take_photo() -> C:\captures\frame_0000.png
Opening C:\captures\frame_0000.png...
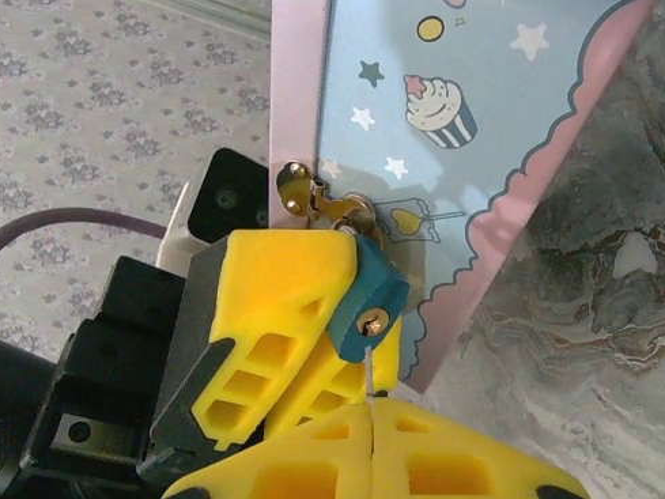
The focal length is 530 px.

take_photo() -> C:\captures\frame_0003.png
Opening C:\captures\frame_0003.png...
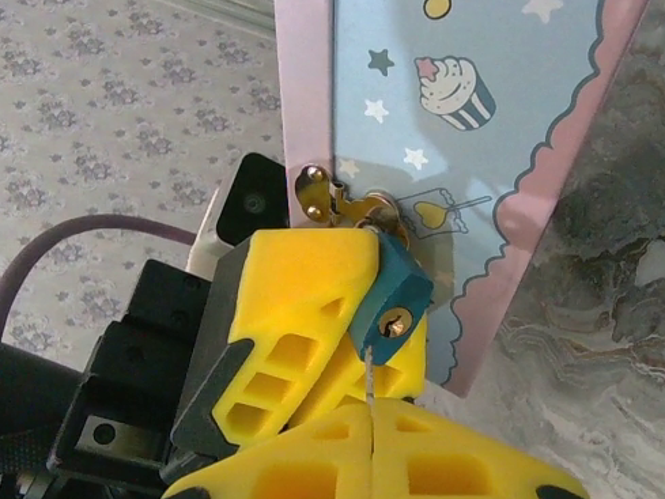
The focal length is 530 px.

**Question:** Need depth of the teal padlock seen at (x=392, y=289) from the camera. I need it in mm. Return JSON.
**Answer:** {"value_mm": 127}

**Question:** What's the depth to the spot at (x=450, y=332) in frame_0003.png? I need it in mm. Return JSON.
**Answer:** {"value_mm": 159}

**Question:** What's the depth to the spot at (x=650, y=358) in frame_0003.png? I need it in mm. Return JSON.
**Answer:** {"value_mm": 186}

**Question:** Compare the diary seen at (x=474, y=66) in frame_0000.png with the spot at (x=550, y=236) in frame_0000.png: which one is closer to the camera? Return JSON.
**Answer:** {"value": "diary seen at (x=474, y=66) in frame_0000.png"}

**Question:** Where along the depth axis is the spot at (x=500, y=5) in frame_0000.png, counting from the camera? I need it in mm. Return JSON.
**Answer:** {"value_mm": 87}

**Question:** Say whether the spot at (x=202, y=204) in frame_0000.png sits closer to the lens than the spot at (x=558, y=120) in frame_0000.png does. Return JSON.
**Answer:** {"value": false}

